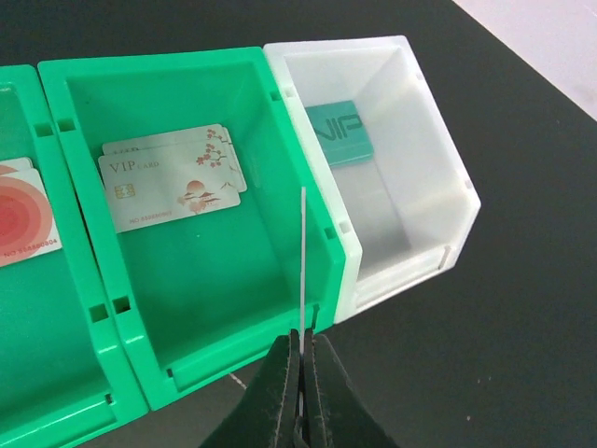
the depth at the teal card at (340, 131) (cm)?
32.2cm
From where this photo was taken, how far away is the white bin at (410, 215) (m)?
0.312m
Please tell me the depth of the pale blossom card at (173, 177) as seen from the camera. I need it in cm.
25.7cm
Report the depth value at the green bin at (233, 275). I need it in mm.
258mm
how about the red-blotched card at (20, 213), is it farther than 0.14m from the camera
yes
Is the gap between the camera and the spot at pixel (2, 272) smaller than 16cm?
no
